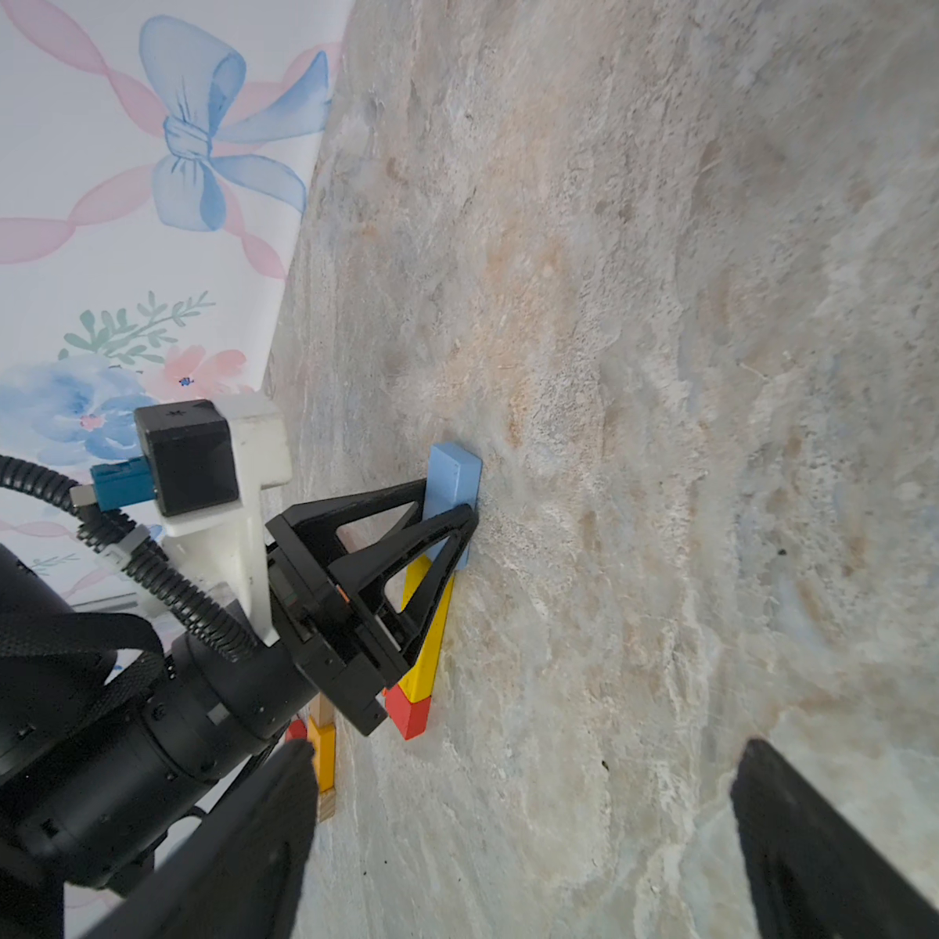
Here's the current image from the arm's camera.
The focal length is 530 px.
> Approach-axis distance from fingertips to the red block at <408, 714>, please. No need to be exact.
The red block at <408, 714>: 0.17 meters.
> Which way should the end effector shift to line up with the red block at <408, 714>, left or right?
Should be left.
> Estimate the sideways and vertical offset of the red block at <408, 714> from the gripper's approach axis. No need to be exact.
Shift 0.08 meters to the left and 0.19 meters down.
